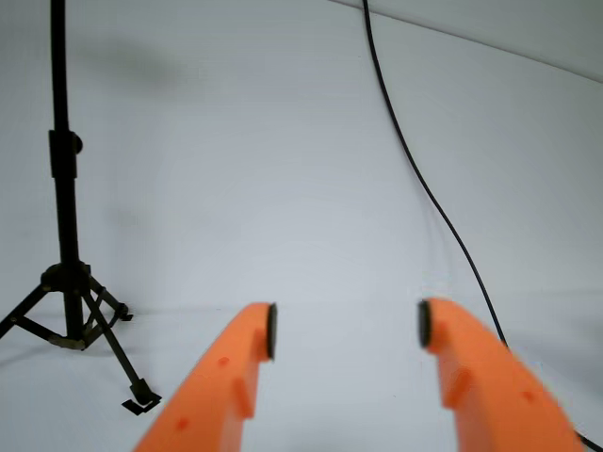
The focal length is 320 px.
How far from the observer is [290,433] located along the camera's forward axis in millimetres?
266

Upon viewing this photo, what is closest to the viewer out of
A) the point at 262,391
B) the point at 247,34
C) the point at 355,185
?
the point at 262,391

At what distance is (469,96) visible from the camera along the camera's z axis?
50.2 centimetres

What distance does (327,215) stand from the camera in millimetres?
469

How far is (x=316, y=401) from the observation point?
0.995ft

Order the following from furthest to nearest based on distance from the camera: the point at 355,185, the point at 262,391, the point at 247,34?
1. the point at 355,185
2. the point at 247,34
3. the point at 262,391

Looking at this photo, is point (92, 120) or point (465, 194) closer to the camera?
point (92, 120)

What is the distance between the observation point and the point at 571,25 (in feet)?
1.747

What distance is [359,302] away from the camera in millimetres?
506

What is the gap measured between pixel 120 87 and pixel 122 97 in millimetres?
11

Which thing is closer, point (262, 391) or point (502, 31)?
point (262, 391)

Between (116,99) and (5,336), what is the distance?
287 mm

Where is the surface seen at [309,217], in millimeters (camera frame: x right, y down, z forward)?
(-4, -21, 462)

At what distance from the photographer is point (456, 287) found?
1.825 ft

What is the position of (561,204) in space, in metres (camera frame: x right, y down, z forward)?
(0.461, -0.050, 0.595)

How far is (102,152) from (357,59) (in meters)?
0.342

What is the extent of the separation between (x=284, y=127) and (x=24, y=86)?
283mm

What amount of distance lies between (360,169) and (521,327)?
13.50 inches

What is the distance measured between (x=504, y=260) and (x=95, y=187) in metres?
0.639

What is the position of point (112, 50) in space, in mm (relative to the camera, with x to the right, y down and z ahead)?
(-220, -200, 353)

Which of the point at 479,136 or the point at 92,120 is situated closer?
the point at 92,120

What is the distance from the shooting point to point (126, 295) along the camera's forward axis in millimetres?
407

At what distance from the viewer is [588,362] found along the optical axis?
0.411 meters
